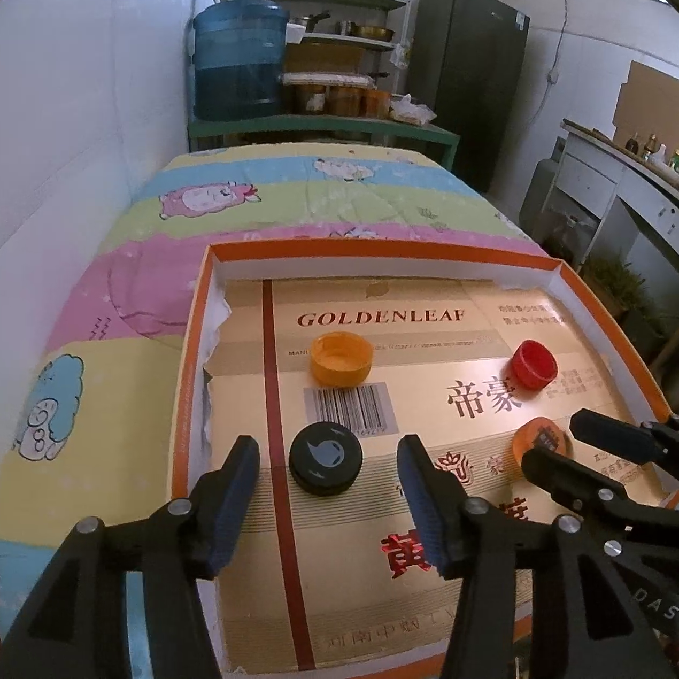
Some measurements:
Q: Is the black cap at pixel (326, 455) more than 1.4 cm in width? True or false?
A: true
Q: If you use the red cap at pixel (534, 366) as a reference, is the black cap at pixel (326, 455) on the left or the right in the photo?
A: left
